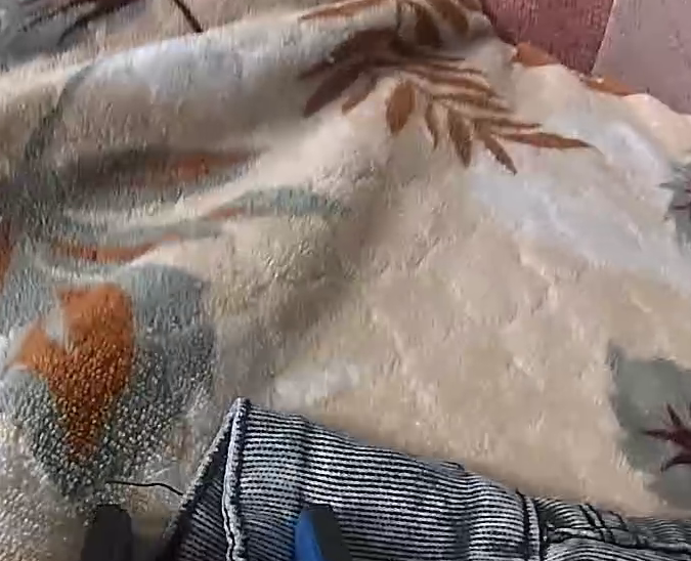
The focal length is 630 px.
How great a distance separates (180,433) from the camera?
12.9 cm

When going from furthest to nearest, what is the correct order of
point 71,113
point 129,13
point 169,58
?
point 129,13, point 169,58, point 71,113

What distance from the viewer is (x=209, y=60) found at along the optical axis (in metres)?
0.202

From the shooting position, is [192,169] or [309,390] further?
[192,169]

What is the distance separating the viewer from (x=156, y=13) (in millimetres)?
236

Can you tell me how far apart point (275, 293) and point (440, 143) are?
10.4 cm

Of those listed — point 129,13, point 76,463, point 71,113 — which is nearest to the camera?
point 76,463

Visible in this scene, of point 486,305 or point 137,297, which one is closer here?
point 137,297

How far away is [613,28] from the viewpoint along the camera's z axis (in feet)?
1.084

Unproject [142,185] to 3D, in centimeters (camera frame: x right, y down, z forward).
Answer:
(-5.9, -2.9, 17.9)

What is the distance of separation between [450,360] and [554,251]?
0.069 m

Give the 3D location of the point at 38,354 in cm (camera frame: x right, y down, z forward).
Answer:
(-6.7, 1.5, 12.5)

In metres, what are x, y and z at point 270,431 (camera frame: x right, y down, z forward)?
(-0.015, 0.031, 0.124)

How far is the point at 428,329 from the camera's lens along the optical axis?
0.568ft

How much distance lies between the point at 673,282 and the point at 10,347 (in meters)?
0.221

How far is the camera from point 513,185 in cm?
22.9

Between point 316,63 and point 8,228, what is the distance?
126 millimetres

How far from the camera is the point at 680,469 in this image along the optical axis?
0.162 m

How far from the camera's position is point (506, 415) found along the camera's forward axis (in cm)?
16.1

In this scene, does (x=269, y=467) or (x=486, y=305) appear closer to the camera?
(x=269, y=467)

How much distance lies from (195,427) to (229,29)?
15.1cm

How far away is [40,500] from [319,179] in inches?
4.80

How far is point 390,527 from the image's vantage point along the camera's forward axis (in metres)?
0.117
